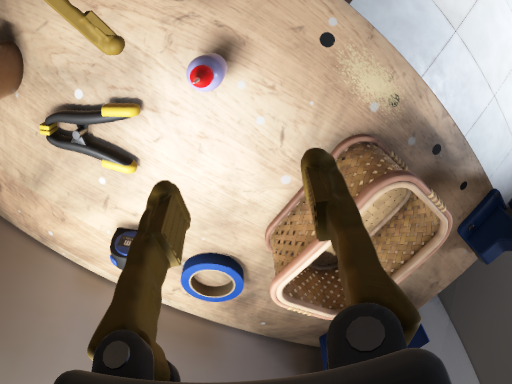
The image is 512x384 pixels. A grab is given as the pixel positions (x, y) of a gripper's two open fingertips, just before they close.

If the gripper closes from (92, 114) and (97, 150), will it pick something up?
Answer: No

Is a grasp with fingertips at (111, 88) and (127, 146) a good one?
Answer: No

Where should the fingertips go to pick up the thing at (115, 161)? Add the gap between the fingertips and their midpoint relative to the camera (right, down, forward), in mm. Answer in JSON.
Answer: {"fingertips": [[88, 100], [99, 162]], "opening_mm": 89, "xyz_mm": [-218, -80, 302]}

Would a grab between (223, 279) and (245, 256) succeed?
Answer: Yes

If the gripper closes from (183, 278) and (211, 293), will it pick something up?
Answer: No

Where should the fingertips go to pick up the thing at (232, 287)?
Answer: [[176, 271], [199, 274]]

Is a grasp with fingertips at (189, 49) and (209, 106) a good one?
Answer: Yes

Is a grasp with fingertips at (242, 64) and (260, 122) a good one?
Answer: No

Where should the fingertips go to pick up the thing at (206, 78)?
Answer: [[188, 62], [213, 91]]

